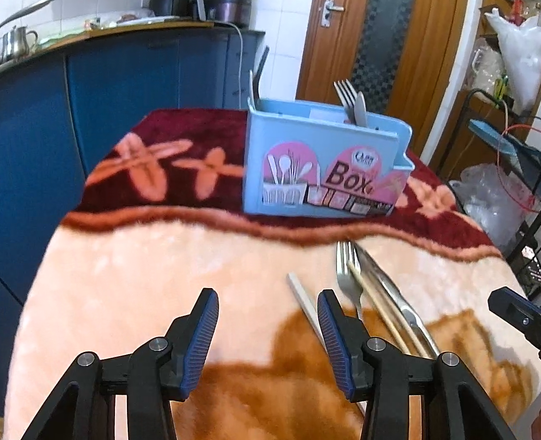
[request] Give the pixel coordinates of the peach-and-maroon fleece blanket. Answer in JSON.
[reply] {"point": [152, 277]}
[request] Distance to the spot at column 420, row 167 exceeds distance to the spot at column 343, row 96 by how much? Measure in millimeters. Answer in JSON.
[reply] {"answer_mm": 174}
